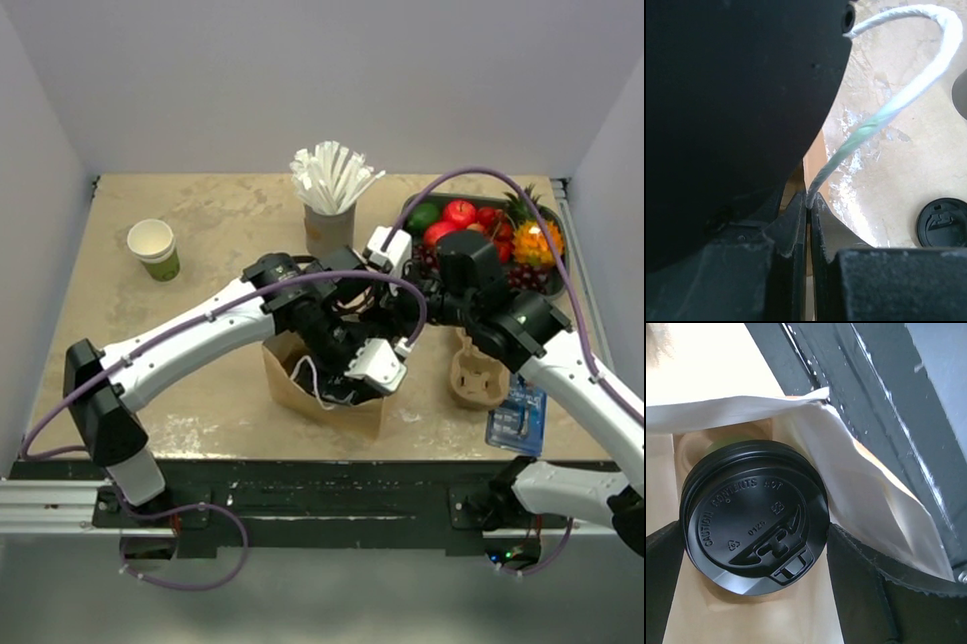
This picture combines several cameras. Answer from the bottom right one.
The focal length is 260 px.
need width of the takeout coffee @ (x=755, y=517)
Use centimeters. Somewhere near 8.0 cm.
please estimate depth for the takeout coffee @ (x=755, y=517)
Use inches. That's 5.6 in.
